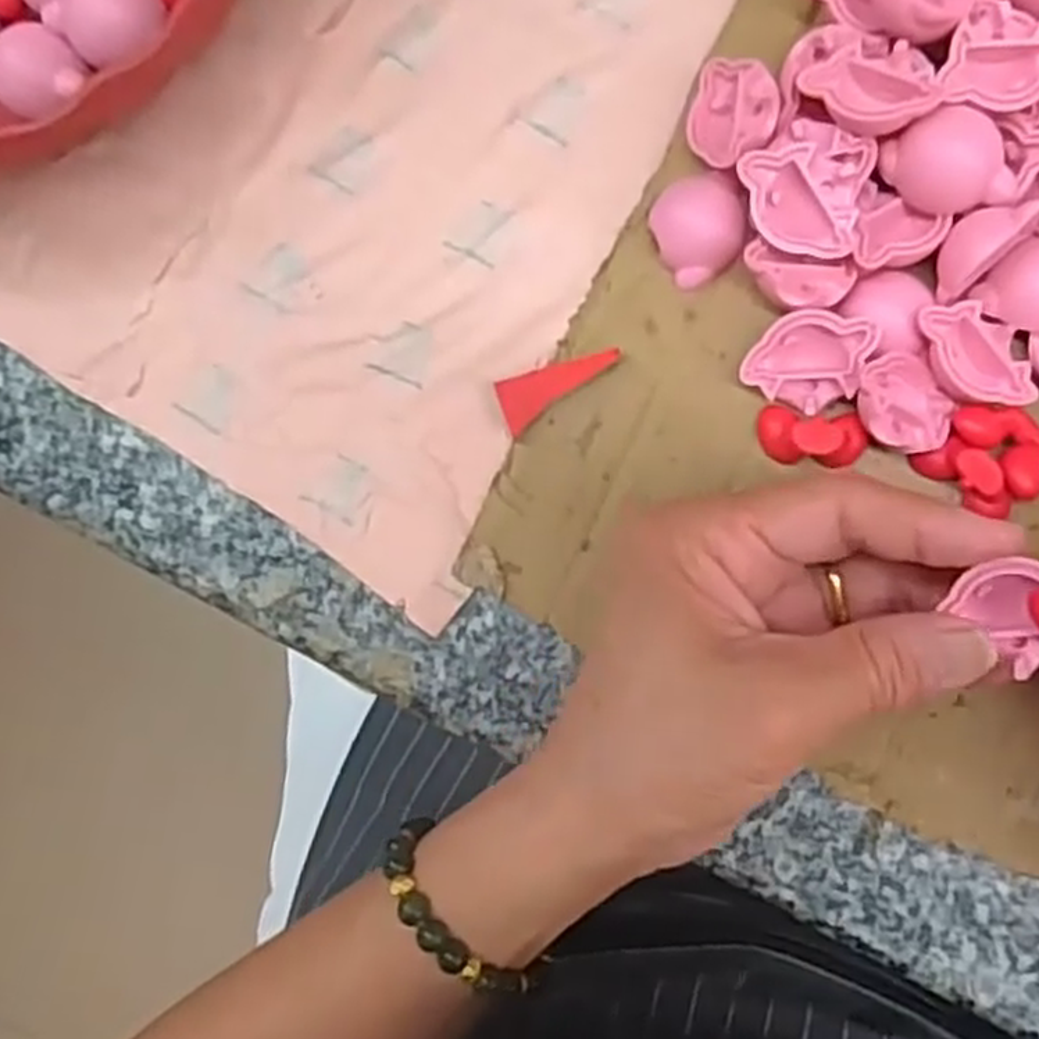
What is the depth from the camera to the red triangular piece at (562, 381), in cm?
30.3
